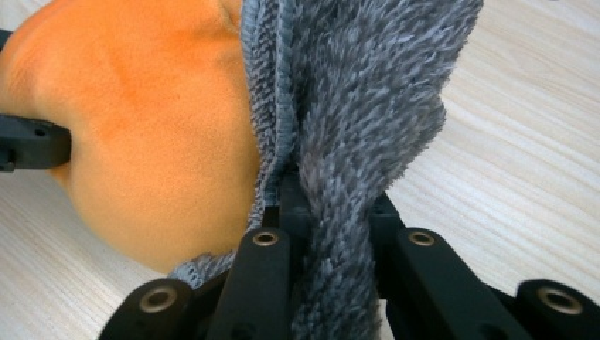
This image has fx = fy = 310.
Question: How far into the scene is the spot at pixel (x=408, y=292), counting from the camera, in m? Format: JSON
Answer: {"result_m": 0.06}

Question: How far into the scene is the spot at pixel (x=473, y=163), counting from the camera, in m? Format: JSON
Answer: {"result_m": 0.19}

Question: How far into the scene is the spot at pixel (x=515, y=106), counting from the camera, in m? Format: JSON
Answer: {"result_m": 0.21}

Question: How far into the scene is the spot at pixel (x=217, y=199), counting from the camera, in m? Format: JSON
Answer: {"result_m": 0.10}

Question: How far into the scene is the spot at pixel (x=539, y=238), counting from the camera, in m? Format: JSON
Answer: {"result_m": 0.18}

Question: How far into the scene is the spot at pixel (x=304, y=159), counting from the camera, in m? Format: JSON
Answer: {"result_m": 0.08}

